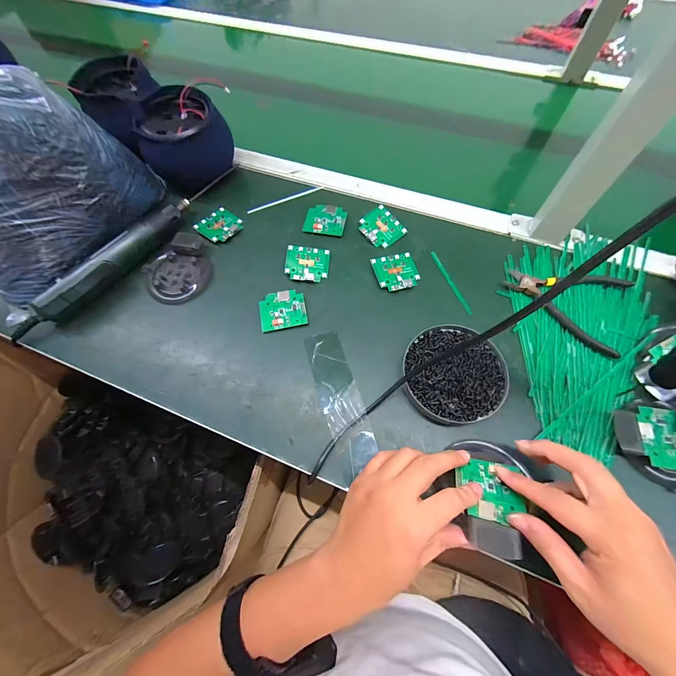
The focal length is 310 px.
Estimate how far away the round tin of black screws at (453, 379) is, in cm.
35.5
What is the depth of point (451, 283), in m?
0.411
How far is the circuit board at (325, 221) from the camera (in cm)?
46.8
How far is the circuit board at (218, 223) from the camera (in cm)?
46.9
